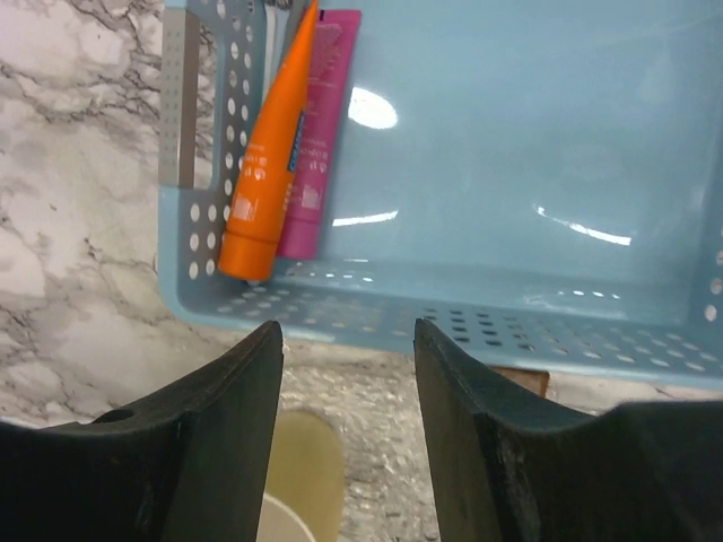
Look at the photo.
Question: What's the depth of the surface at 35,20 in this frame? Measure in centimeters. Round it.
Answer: about 29 centimeters

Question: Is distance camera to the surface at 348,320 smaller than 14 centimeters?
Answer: no

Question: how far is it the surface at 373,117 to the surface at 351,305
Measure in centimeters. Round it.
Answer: about 11 centimeters

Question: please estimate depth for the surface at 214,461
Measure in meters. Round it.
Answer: about 0.08 meters

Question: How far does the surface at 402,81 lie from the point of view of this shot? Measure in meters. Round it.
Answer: about 0.26 meters

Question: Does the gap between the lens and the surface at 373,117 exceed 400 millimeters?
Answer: no

